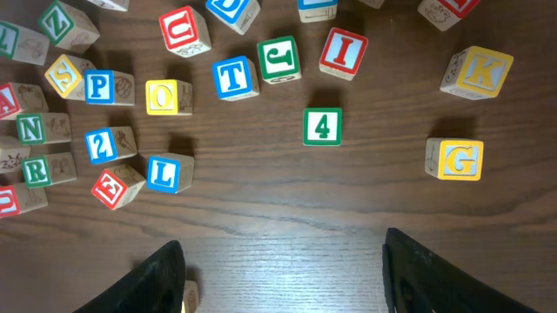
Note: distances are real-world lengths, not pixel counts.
point-to-point distance the point at (315, 103)–the point at (205, 204):
15 cm
the point at (315, 103) camera depth:
25 cm
depth of the point at (205, 204):
28 cm
estimated depth of the point at (506, 219):
24 cm
the point at (183, 91) camera distance:
25 cm
